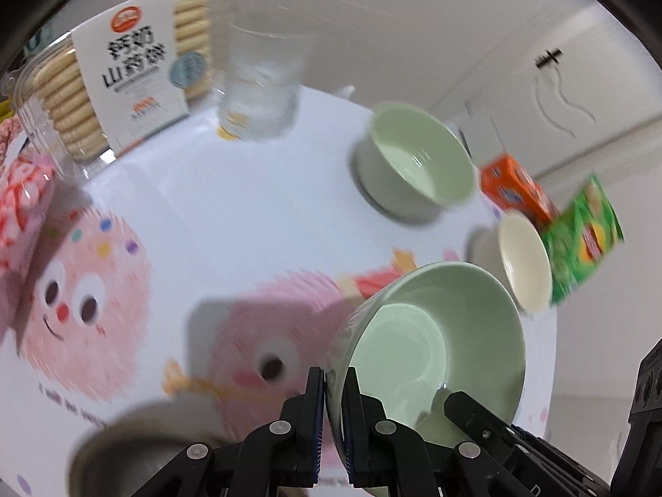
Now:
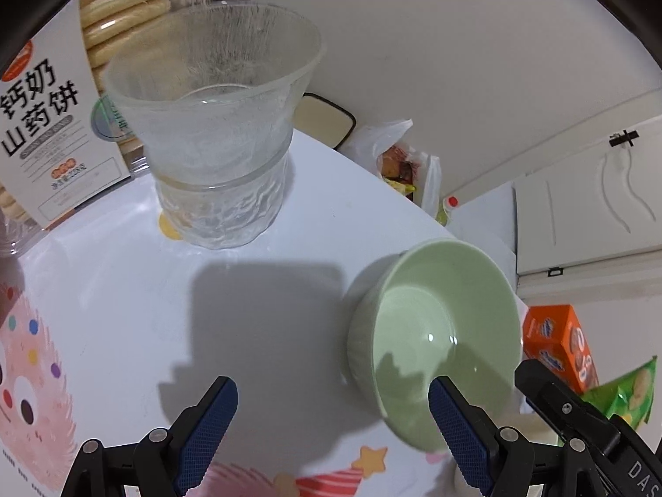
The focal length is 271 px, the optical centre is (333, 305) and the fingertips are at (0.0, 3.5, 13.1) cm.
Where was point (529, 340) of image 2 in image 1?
[486, 186]
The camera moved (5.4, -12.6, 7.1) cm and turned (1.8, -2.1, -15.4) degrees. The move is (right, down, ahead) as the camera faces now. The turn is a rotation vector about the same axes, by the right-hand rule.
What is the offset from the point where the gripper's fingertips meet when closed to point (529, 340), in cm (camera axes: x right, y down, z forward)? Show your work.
Match in image 1: (486, 186)
Lens distortion: too large to triangulate
Depth ≈ 21.6 cm
Right of the camera ≈ 19.6 cm
Down from the camera ≈ 3.5 cm
From the fingertips = (right, down, depth) - fingertips = (19.6, 3.5, 21.6) - (0.0, 3.5, 13.1) = (19.6, 0.0, 8.5) cm
Between the fingers? no
